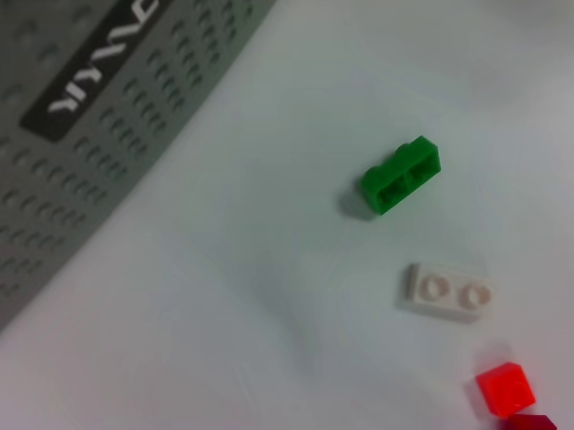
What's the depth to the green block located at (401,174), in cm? 22.0 centimeters
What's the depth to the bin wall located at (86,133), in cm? 14.4 centimeters
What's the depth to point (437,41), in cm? 24.1 centimeters
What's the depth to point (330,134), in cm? 23.3 centimeters
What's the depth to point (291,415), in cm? 21.9 centimeters
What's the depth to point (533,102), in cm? 23.9 centimeters
